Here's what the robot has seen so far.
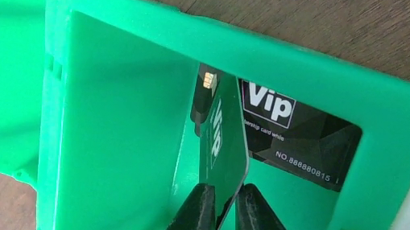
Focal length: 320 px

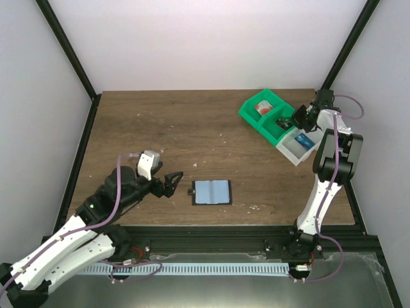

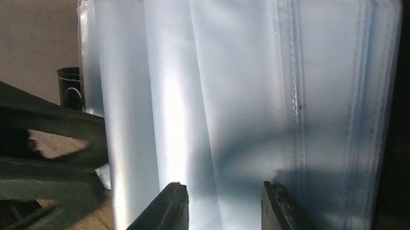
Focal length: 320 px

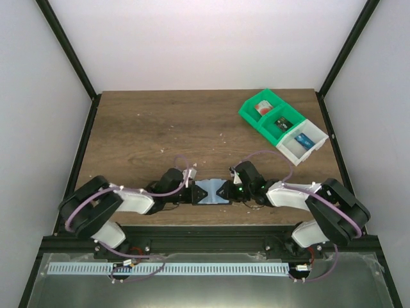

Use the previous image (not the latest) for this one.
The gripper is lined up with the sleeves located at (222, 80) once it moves 0 cm to the left and 4 cm up.
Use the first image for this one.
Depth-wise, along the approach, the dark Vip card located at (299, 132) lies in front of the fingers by 5 cm.
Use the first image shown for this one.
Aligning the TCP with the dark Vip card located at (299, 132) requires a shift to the right.
